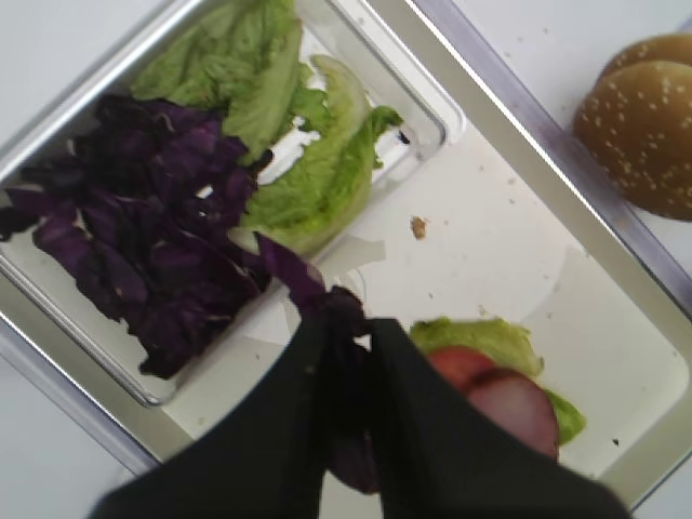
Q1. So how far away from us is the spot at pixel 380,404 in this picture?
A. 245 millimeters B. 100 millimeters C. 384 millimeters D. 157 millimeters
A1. B.

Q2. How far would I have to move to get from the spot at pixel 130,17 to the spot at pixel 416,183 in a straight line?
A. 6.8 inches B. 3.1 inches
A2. A.

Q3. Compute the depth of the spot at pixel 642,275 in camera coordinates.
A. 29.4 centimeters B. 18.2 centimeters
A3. A.

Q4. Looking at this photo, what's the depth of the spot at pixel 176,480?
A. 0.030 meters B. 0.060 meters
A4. B.

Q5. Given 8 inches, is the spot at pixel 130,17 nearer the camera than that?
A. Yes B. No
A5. B.

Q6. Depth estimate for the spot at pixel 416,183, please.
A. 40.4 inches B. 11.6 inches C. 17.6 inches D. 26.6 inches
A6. B.

